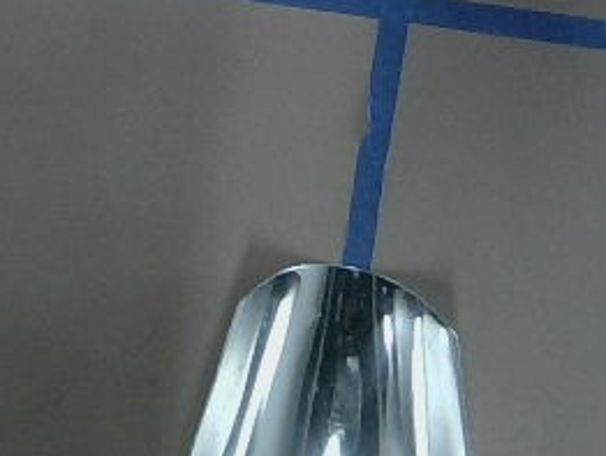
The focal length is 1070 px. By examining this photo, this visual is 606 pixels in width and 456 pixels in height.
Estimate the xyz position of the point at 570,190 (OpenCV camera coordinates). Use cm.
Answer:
(8.9, -1.3, 37.1)

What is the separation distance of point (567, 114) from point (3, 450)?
225 mm

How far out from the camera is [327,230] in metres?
0.370

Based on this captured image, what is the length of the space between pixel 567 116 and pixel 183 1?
0.444 ft

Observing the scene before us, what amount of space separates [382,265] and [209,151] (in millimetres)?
70

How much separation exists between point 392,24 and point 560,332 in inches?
4.62

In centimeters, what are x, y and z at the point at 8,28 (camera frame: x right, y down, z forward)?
(-10.3, -6.9, 36.1)

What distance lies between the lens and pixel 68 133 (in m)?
0.365

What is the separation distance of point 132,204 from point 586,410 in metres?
0.166

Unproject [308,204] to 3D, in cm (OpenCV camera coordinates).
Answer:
(0.2, -0.8, 36.9)

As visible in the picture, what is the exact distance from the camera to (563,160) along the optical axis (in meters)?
0.370

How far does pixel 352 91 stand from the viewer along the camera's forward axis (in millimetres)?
366

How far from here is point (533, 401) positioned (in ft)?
1.238

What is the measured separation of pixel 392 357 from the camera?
35.7 centimetres

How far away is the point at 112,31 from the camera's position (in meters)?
0.362

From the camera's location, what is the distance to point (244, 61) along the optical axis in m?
0.364

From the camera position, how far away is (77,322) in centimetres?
37.1

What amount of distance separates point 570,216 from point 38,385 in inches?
7.48
